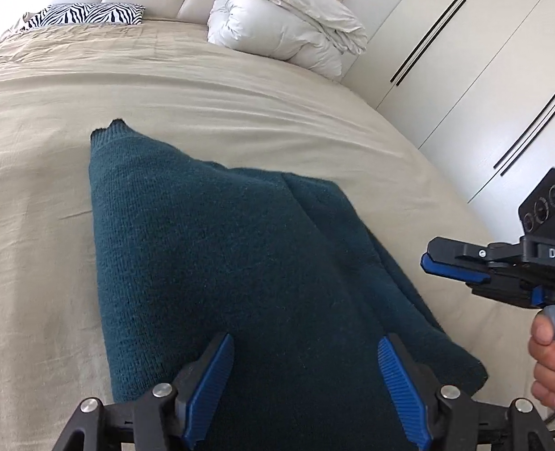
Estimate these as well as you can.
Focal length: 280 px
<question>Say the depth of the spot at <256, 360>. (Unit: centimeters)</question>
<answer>11.9 centimeters.</answer>
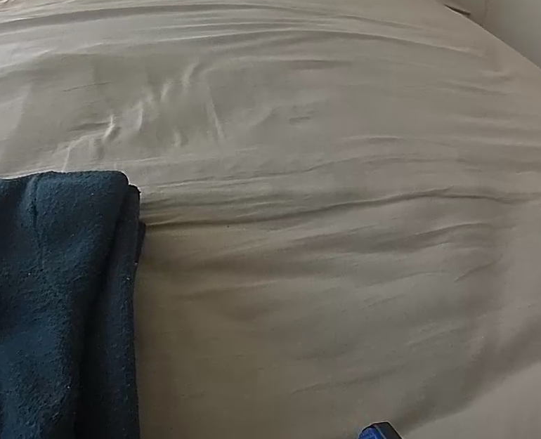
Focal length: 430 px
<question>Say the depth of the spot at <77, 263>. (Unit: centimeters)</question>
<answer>18.9 centimeters.</answer>
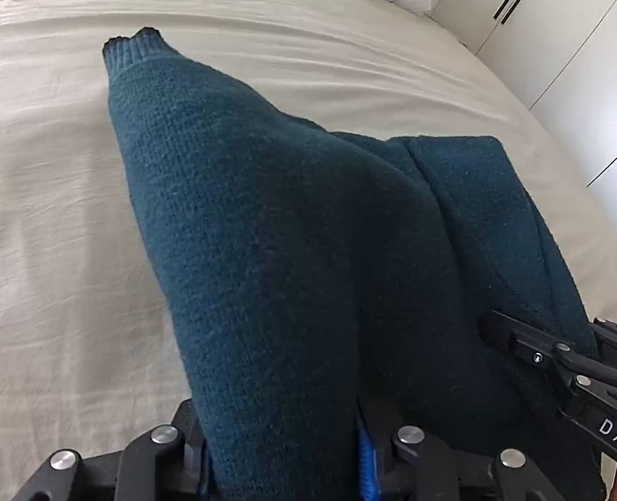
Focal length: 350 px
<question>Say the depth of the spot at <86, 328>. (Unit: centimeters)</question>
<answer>15.2 centimeters.</answer>
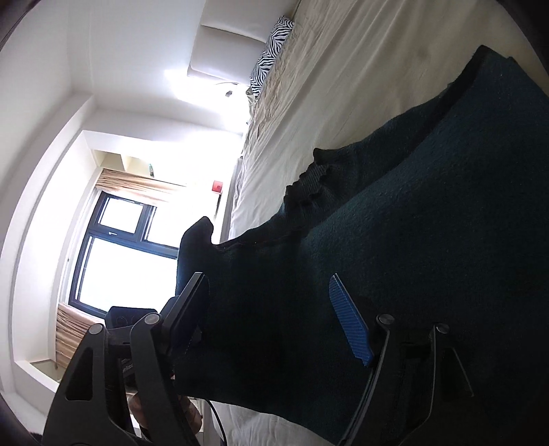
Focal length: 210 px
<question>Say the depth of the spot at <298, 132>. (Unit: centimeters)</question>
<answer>41.4 centimeters.</answer>
